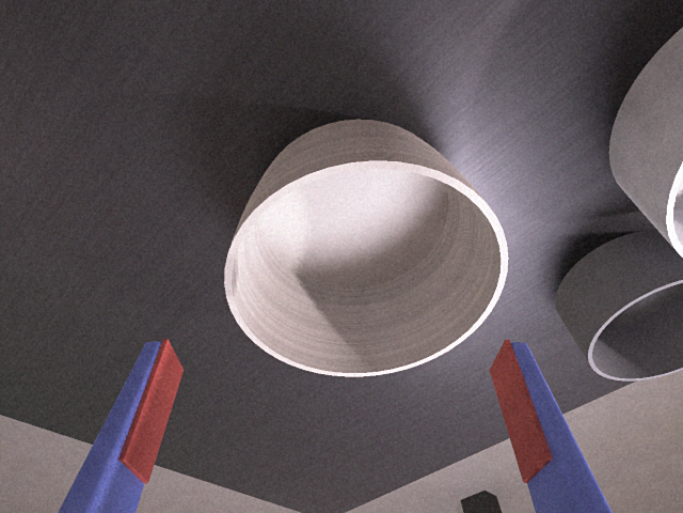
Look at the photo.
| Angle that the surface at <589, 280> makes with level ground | 88 deg |
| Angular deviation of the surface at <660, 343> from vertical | 2 deg |
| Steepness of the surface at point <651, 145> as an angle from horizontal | 83 deg |
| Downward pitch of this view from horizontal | 52 deg |
